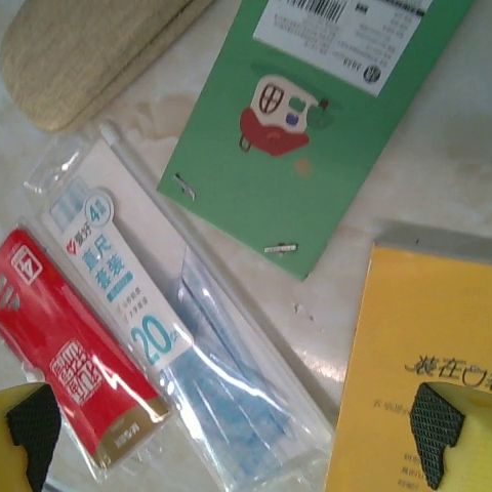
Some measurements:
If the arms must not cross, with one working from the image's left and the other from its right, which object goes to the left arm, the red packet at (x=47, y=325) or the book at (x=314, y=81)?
the red packet
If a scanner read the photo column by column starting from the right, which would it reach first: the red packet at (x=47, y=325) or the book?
the book
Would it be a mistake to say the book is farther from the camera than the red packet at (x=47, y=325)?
yes
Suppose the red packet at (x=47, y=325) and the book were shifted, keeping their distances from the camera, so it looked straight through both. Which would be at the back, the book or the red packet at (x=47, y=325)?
the red packet
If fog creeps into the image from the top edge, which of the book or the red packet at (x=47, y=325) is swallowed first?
the book
